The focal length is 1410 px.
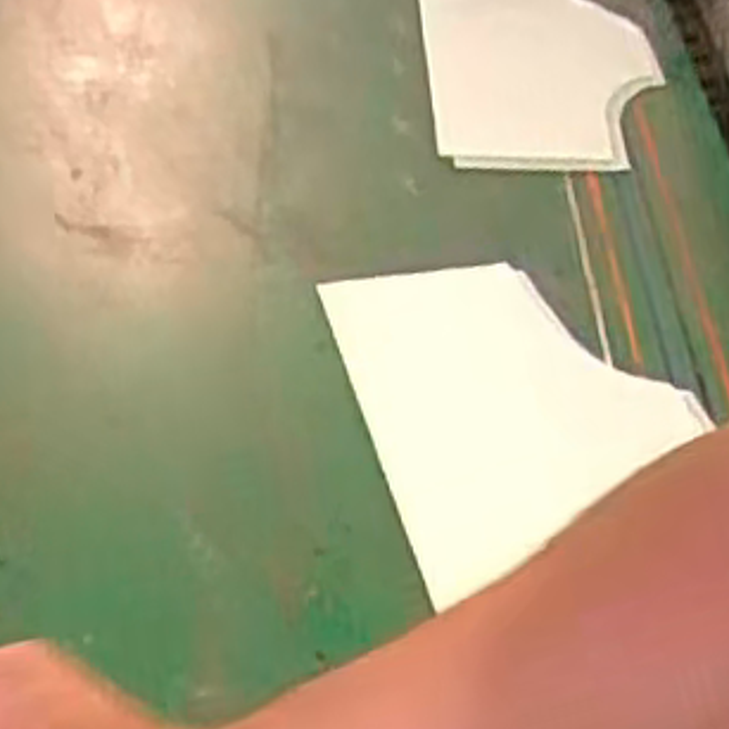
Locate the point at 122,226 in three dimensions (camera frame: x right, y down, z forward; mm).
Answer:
(-161, -92, 934)

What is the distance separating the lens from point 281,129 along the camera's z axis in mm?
934

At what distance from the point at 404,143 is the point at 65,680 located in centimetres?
54.6

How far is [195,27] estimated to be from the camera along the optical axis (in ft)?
3.540

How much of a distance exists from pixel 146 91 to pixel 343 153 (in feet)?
0.542

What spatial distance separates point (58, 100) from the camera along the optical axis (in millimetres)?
988

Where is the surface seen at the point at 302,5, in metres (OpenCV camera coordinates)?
(-0.052, -0.299, 1.146)

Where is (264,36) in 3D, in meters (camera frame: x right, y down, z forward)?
(-0.078, -0.257, 1.081)

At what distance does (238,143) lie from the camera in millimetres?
984

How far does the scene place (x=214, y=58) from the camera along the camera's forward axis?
41.65 inches

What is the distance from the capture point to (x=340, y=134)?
37.24 inches

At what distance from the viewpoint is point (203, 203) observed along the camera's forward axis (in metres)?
0.940

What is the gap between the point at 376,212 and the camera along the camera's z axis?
89.8cm

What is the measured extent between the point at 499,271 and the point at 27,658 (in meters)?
0.426

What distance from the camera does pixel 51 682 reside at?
48.0cm

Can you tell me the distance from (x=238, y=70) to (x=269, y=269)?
252mm

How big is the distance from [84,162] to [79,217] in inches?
1.42
